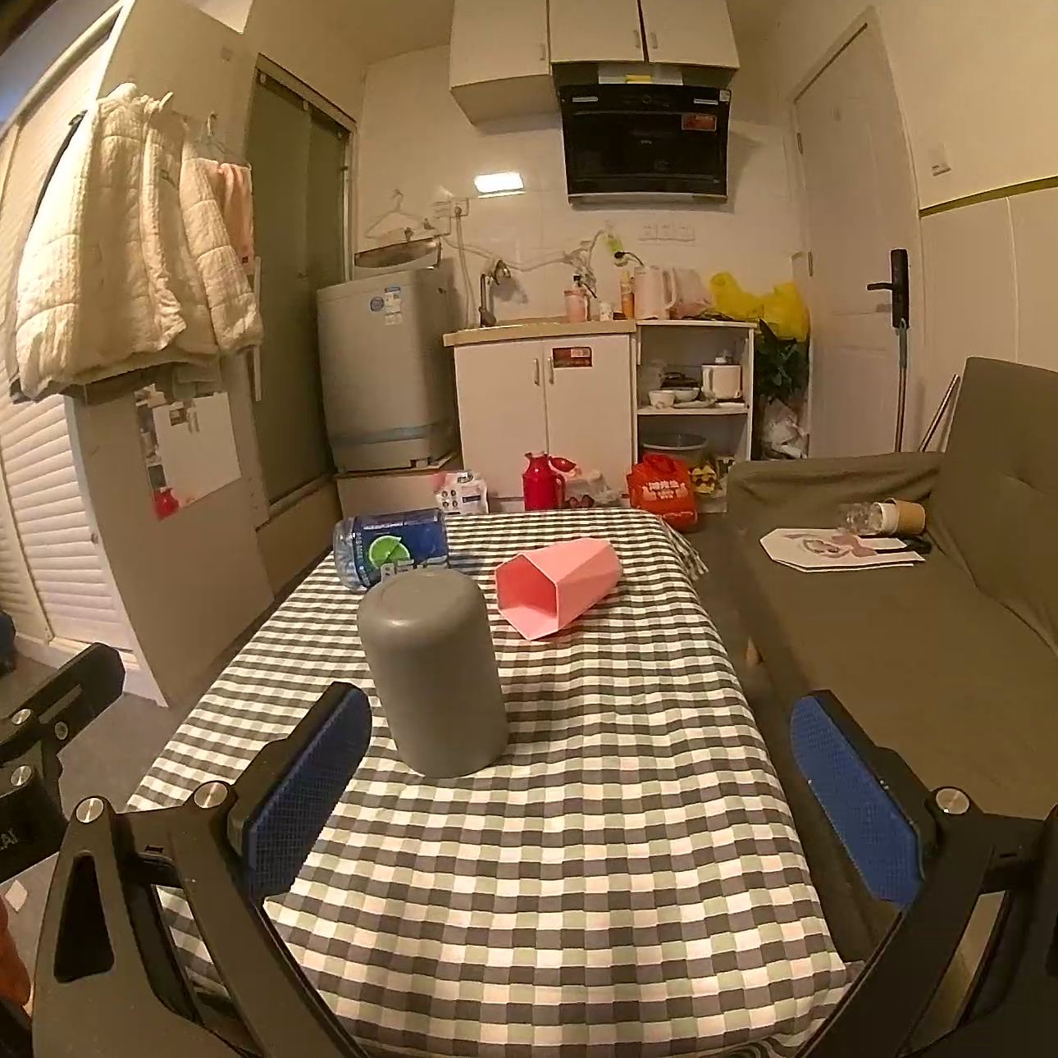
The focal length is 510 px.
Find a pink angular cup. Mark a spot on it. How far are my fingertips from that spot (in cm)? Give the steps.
Where the fingertips would meet: at (589, 681), depth ≈ 12.9 cm
Pink angular cup: at (526, 589), depth ≈ 40.1 cm
Forward = object depth - fingertip depth = 40.1 - 12.9 = 27.2 cm
Right of the fingertips ≈ -4.7 cm
Down from the fingertips ≈ 0.1 cm
Total distance = √(forward² + right² + down²) = √(27.2² + (-4.7)² + 0.1²) = 27.6 cm
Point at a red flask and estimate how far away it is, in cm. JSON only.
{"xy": [544, 490], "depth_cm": 166.2}
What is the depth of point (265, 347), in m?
1.459
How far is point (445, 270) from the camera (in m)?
2.034
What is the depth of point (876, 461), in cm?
105.7
